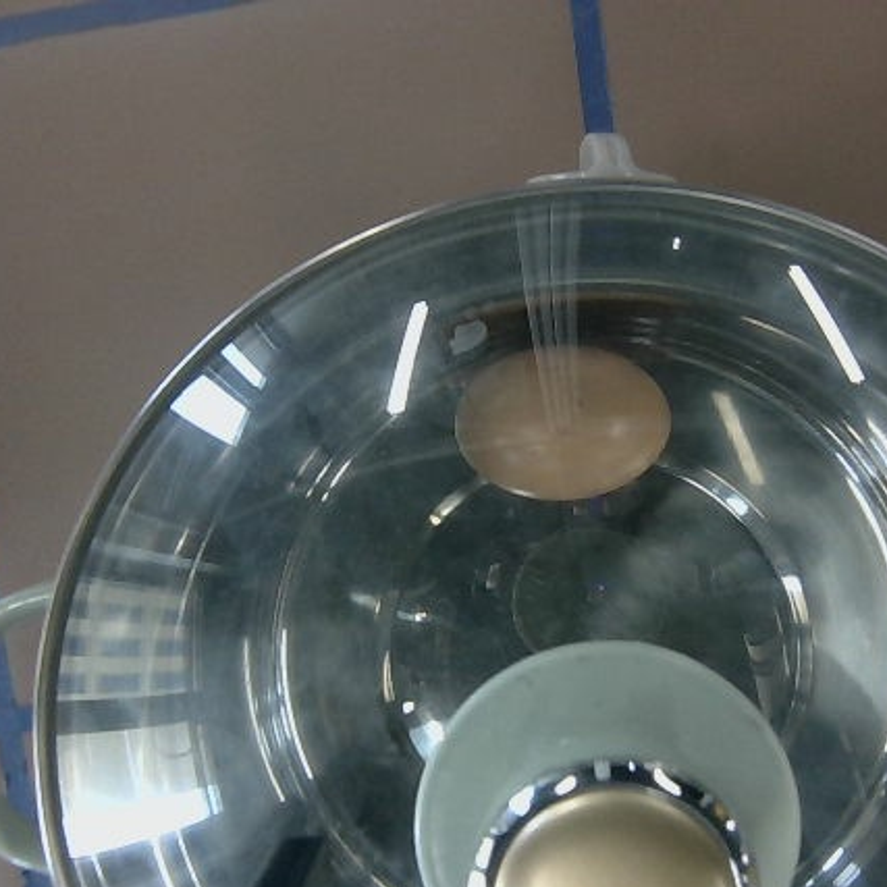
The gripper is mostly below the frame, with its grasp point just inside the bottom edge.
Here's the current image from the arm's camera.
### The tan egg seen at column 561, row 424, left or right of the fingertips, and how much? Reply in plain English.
The horizontal offset in the image from the tool tip to the tan egg seen at column 561, row 424 is 0.8 cm to the left.

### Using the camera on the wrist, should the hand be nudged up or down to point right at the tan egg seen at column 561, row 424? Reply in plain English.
In the gripper's camera frame, the direction toward the tan egg seen at column 561, row 424 is up.

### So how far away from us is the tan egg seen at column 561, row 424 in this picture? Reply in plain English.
The photo places the tan egg seen at column 561, row 424 at a depth of 25.6 cm.

